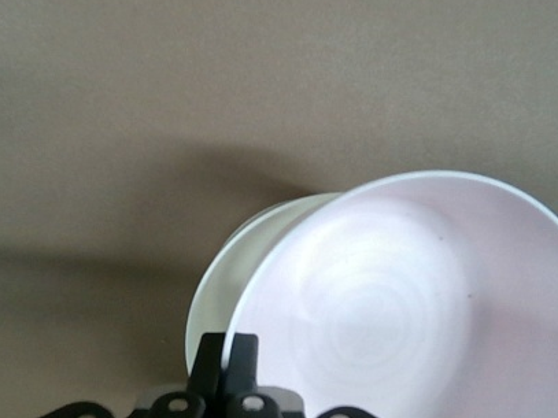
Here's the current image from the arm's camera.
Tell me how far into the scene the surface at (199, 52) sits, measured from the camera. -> 22.0cm.
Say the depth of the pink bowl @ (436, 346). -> 21.9cm.
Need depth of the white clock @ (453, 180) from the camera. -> I can't answer that: there isn't a white clock in the photo.
